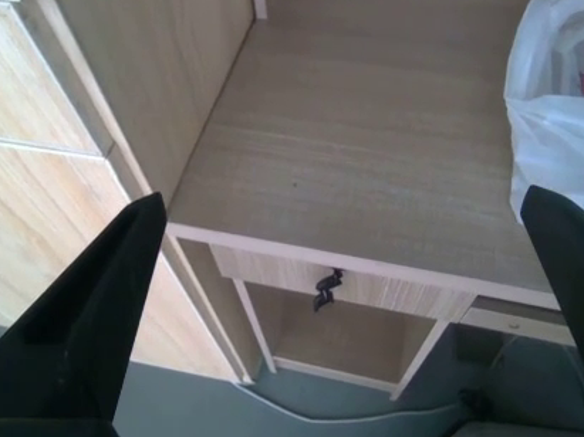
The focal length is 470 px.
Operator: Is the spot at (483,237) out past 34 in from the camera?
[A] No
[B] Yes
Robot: [A] No
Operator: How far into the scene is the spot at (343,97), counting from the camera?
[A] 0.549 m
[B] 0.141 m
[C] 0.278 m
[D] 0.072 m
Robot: [A] 0.549 m
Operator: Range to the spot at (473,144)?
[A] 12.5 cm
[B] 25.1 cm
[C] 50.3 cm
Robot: [C] 50.3 cm
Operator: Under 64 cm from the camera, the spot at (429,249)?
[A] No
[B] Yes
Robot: [B] Yes
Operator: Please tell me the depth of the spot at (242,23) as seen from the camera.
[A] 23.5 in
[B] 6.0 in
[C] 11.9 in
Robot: [A] 23.5 in
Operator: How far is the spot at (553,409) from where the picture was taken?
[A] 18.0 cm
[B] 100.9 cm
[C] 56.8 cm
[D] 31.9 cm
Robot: [B] 100.9 cm
